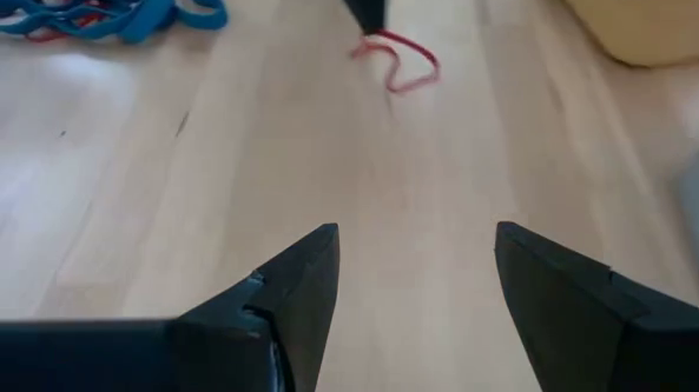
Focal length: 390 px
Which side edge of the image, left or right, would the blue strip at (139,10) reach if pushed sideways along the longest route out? right
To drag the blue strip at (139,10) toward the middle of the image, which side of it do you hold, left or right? right
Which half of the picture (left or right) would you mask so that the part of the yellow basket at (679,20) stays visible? left
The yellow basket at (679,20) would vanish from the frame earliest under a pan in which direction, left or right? left
